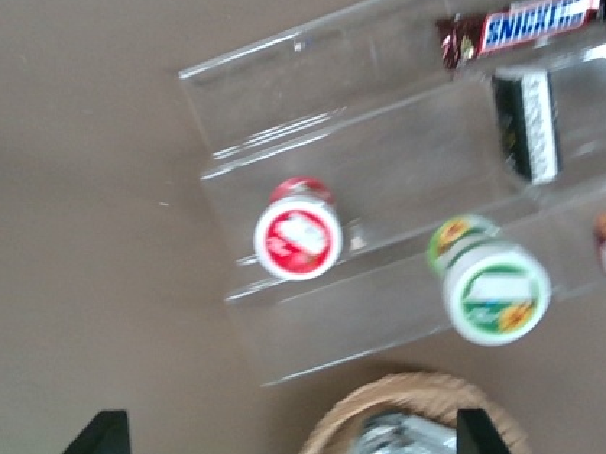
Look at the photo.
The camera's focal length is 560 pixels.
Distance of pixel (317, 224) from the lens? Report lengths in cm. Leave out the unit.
36.1
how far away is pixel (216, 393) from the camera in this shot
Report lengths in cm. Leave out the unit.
59.5
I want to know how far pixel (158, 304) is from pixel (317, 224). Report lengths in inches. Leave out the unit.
10.6
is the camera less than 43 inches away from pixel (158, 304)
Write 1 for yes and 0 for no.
1
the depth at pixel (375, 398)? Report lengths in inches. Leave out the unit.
21.3
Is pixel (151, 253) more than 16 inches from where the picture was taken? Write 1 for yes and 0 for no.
1
